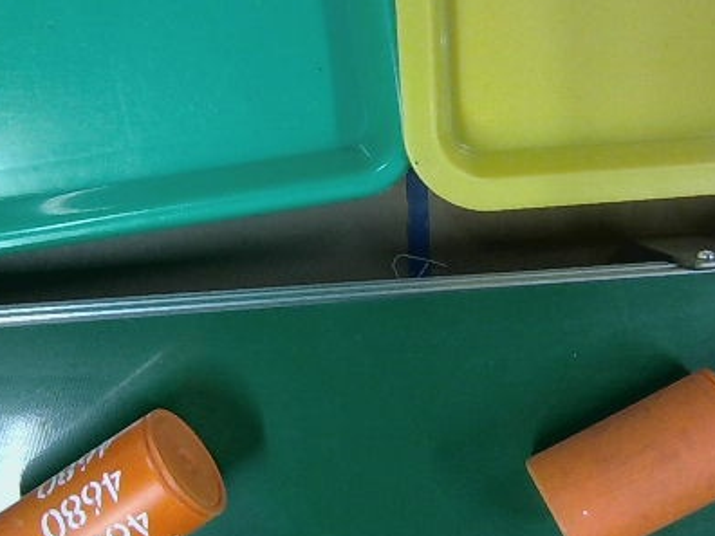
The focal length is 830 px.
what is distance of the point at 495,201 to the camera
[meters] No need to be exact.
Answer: Approximately 0.36 meters.
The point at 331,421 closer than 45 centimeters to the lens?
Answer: Yes
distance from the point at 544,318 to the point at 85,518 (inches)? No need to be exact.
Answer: Somewhere around 7 inches.
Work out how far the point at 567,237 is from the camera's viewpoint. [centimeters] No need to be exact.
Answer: The point at 567,237 sits about 39 centimeters away.
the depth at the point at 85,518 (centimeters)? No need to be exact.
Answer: The depth is 30 centimeters.
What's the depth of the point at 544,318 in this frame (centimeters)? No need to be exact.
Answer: Close to 33 centimeters.
